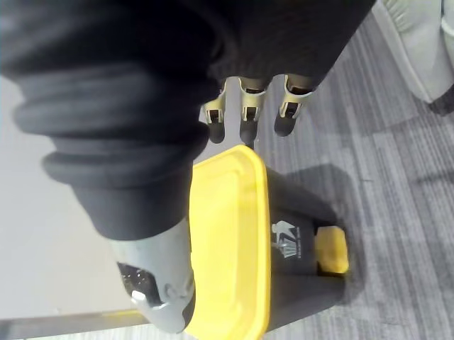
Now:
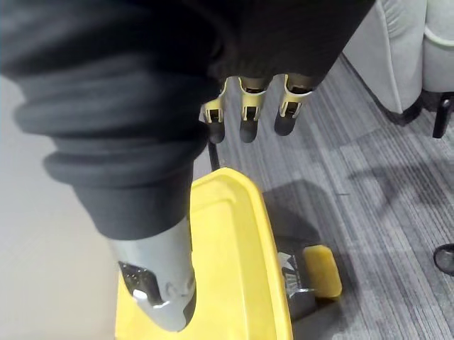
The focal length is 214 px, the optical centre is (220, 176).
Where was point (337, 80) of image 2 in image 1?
[381, 62]
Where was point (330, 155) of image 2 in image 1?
[362, 141]
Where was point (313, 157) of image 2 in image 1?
[344, 142]
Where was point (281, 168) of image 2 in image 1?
[311, 151]
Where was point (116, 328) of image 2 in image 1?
hidden
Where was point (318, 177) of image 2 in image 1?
[346, 162]
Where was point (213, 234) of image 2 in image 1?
[224, 196]
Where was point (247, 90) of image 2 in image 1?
on the gripper
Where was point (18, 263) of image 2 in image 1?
hidden
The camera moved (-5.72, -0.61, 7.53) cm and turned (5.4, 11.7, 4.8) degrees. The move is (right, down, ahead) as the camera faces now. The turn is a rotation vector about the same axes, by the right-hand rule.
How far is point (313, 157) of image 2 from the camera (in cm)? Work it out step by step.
Match in image 1: (344, 142)
Lens distortion: small
With the camera's turn undone = (344, 142) rotated by (-5.4, -11.7, -4.8) degrees = (288, 157)
Disparity in x = 288 - 313 = -25 px
Pixels from centre = 288 - 220 = 68 px
Depth = (focal length · move right - pixels from centre · move ahead) / disparity = (214 · (-5.72) - 68 · 7.53) / (-25) = (-1224.08 - 512.04) / (-25) = -1736.12 / (-25) = 69.4 cm
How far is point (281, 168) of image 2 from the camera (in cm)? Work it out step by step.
Match in image 1: (311, 151)
Lens distortion: small
With the camera's turn undone = (311, 151) rotated by (-5.4, -11.7, -4.8) degrees = (261, 167)
Disparity in x = 261 - 281 = -20 px
Pixels from centre = 261 - 220 = 41 px
Depth = (focal length · move right - pixels from centre · move ahead) / disparity = (214 · (-5.72) - 41 · 7.53) / (-20) = (-1224.08 - 308.73) / (-20) = -1532.81 / (-20) = 76.6 cm
